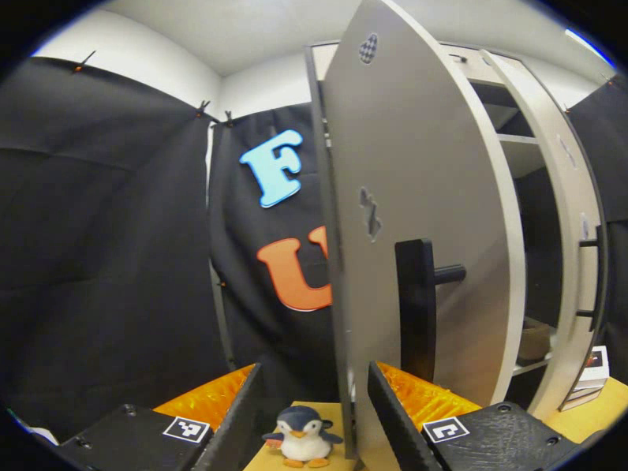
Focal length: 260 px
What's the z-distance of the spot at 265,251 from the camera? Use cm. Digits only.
114
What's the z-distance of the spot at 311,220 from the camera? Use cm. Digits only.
114
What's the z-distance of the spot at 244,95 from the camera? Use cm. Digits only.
183
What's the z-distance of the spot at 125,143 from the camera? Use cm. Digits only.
68
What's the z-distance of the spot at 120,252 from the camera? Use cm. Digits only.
69
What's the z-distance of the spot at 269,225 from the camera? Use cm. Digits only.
116
